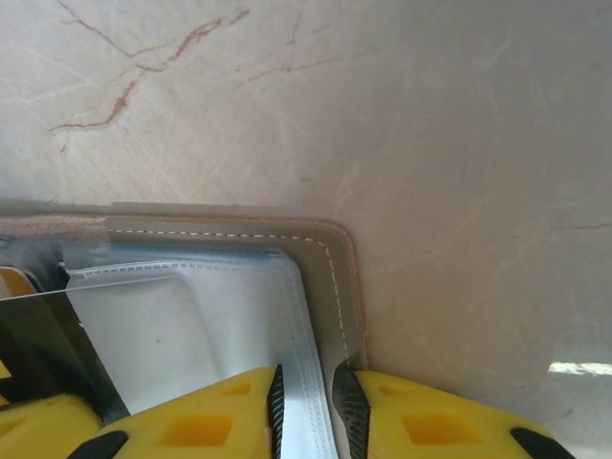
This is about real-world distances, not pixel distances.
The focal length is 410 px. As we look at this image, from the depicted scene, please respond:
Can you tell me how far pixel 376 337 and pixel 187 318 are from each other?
45mm

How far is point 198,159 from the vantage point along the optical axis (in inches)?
3.10

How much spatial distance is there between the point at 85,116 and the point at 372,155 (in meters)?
0.061

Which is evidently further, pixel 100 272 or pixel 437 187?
pixel 100 272

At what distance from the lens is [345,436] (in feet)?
0.325

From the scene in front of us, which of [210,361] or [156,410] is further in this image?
[210,361]

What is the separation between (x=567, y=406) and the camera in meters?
0.075

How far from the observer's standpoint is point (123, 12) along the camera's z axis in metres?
0.069

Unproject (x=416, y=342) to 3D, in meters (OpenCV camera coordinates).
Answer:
(0.022, 0.023, 0.081)

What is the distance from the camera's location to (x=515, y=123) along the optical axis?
0.055m

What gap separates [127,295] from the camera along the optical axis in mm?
97

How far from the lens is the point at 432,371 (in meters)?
0.083

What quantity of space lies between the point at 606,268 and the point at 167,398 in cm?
10.5

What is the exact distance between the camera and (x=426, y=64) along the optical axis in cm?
5.6

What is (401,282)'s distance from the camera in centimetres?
7.5

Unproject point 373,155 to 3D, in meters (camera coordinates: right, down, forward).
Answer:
(0.011, -0.012, 0.065)

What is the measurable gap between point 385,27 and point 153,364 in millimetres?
95

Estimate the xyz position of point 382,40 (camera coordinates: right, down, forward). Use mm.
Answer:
(11, -26, 56)

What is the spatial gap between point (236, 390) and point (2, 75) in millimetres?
83

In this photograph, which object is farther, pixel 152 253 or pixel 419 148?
pixel 152 253
